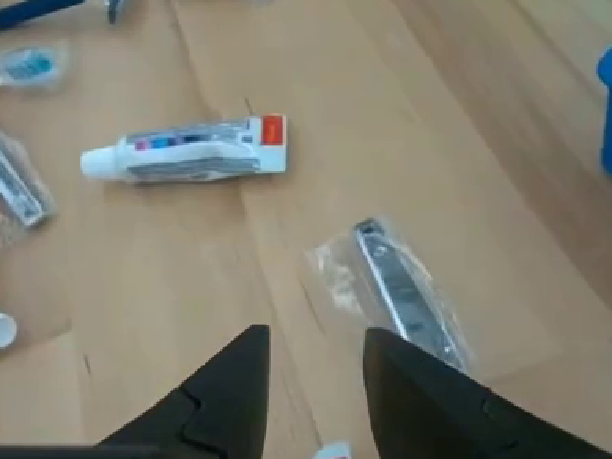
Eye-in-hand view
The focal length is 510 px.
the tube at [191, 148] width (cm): 2.5
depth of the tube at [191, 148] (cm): 23.5
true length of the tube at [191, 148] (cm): 10.2
